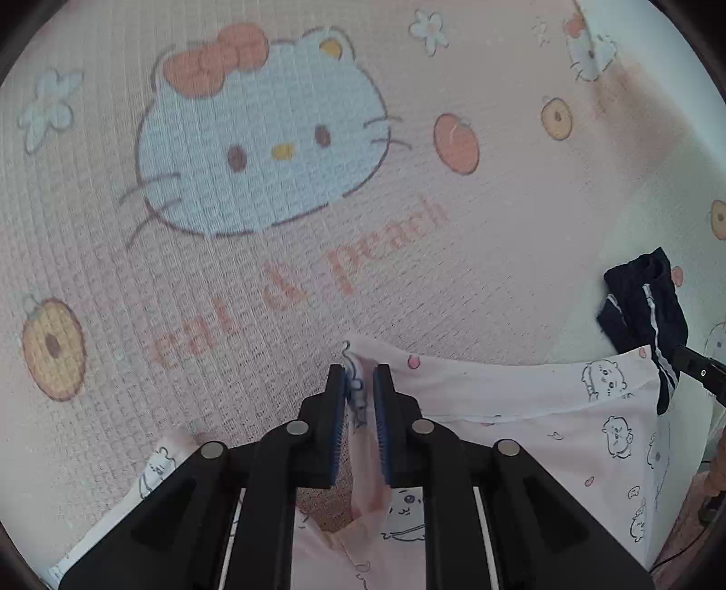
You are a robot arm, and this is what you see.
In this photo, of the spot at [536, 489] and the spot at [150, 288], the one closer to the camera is the spot at [536, 489].
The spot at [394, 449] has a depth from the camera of seventy-four millimetres.
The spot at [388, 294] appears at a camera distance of one hundred seventy-seven millimetres.
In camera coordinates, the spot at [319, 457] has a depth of seventy-one millimetres.
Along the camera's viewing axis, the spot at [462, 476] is fifty-seven millimetres out.
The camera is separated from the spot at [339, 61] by one hundred sixty-two millimetres.
